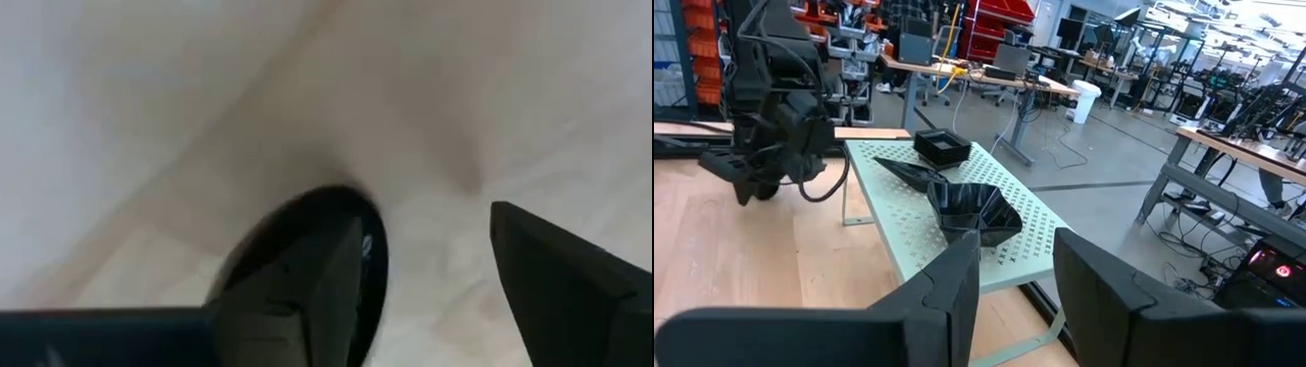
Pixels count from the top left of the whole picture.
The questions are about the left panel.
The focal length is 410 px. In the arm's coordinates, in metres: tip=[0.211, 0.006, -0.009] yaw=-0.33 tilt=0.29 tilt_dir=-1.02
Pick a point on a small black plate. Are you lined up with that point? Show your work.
Small black plate: at (312, 208)
Spot straight below the gripper: (416, 204)
Gap right in the picture ≈ -0.029 m
Gap up in the picture ≈ 0.005 m
Picture right, in the arm's axes = (cos(yaw), sin(yaw)) = (cos(-0.33), sin(-0.33)) = (0.946, -0.324)
Picture up, in the arm's axes = (-sin(yaw), cos(yaw)) = (0.324, 0.946)
Move = gap right × picture right + gap up × picture up = -0.029 × (0.946, -0.324) + 0.005 × (0.324, 0.946) = (-0.026, 0.014) m
New position = tip + move = (0.211, 0.006) + (-0.026, 0.014) = (0.185, 0.020) m
Distance to move = √((-0.026)² + 0.014²) = 0.030 m
Lined up (within 0.02 m)? 0.030 ≥ 0.02, so no
